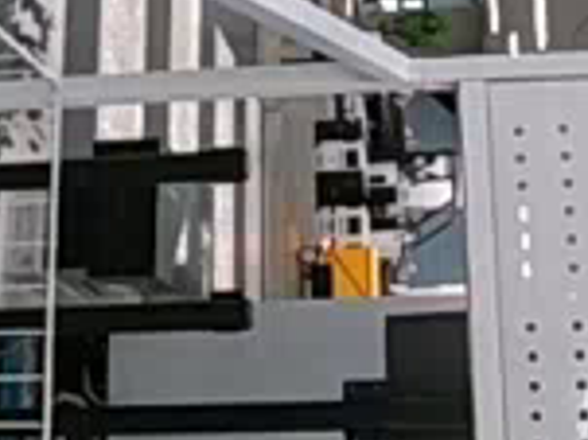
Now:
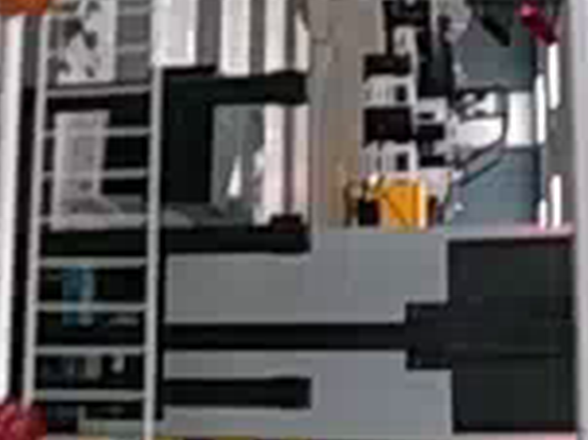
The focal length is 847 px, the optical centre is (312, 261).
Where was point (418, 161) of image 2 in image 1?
[370, 224]
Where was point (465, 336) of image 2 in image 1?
[403, 414]
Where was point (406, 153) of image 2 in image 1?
[358, 217]
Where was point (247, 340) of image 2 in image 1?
[183, 422]
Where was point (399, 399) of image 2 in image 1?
out of view
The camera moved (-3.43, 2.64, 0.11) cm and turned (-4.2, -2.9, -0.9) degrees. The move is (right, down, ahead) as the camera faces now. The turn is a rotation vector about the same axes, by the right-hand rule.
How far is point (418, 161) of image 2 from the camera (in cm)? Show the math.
Match in image 1: (370, 224)
Lens distortion: small
With the camera's turn undone = (370, 224) rotated by (4.2, 2.9, 0.9) degrees = (415, 162)
Disparity in x = 415 − 418 = -3 px, too small to triangulate
Estimated depth ≈ 877.1 cm
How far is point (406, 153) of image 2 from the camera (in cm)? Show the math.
Match in image 1: (358, 217)
Lens distortion: small
With the camera's turn undone = (358, 217) rotated by (4.2, 2.9, 0.9) degrees = (403, 155)
Disparity in x = 403 − 406 = -3 px, too small to triangulate
Estimated depth ≈ 878.2 cm
